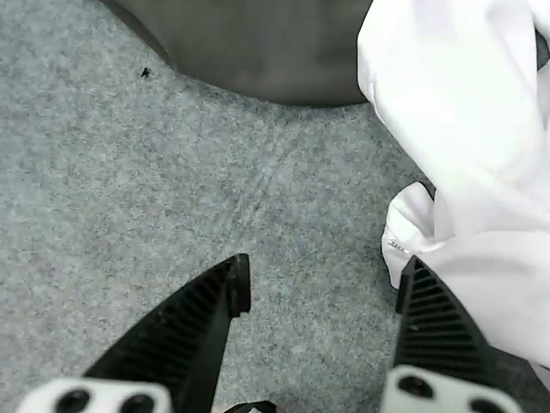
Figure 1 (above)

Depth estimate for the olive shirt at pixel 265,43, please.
21.7 centimeters.
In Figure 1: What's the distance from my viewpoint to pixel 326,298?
22.2 centimeters.
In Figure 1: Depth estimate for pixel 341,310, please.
22.2 centimeters.
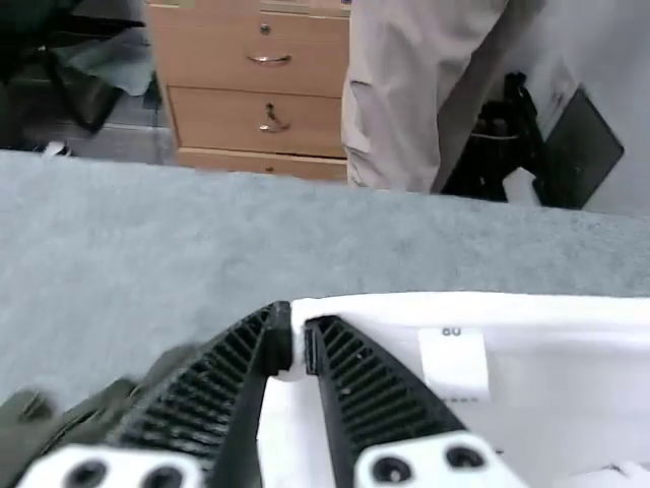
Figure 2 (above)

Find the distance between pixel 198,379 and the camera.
9.5 centimeters.
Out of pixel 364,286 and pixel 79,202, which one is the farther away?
Pixel 79,202.
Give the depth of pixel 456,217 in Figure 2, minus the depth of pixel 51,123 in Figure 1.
18.7 centimeters.
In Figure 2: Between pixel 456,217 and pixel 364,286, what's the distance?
11.3 centimeters.
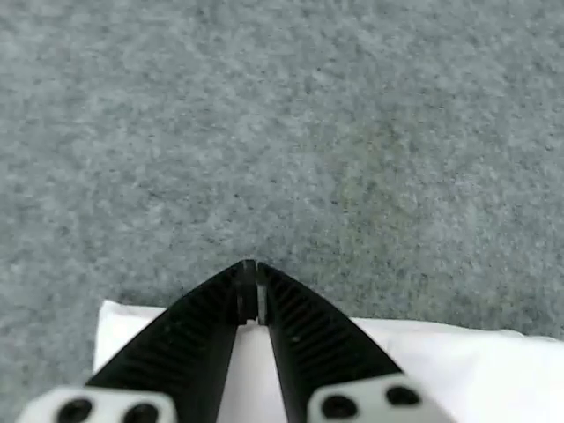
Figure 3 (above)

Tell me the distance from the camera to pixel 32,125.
13.5 centimeters.
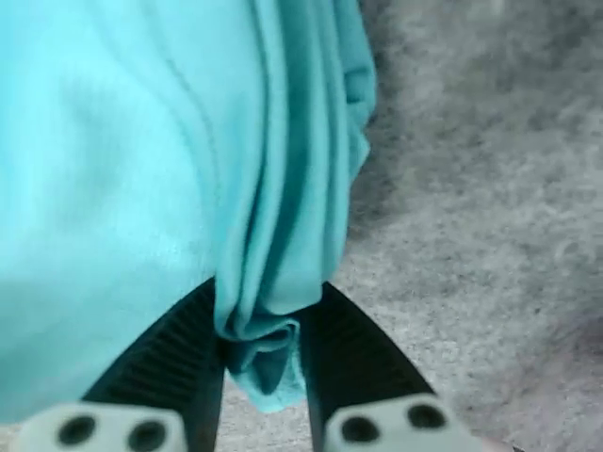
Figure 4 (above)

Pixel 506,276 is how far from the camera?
13.7 centimeters.
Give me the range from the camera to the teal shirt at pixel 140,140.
9.2 centimeters.
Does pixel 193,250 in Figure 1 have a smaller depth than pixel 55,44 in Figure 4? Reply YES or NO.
NO.
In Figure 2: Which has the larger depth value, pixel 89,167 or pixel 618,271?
Pixel 89,167.
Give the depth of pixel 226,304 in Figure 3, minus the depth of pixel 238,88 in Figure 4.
2.7 centimeters.
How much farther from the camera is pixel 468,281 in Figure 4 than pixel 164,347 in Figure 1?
4.8 centimeters.
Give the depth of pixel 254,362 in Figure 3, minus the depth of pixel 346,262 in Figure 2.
-26.9 centimeters.
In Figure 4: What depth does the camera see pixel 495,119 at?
9.7 centimeters.
